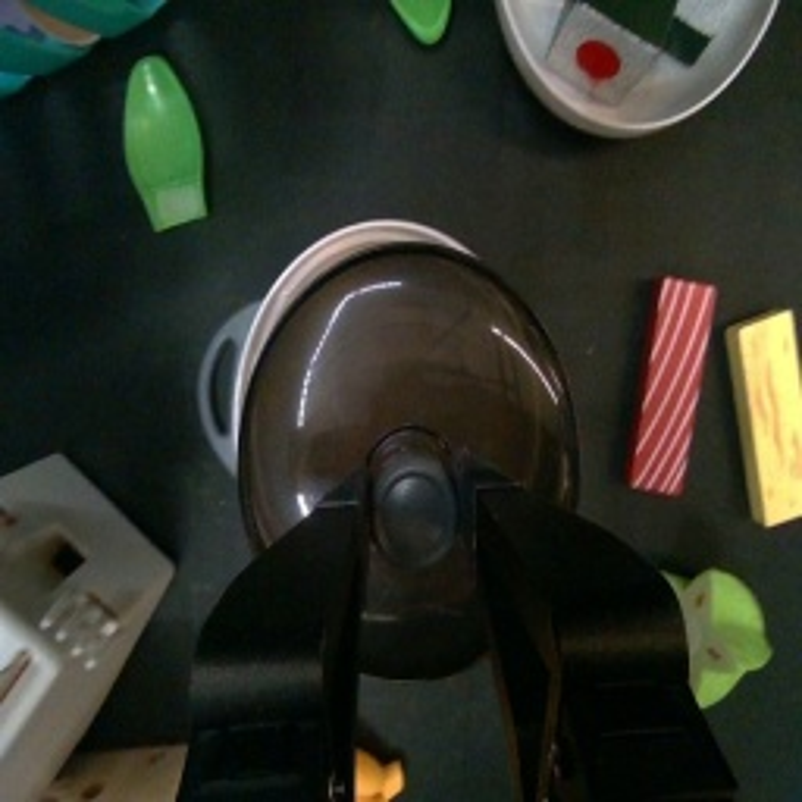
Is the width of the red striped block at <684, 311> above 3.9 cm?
nope
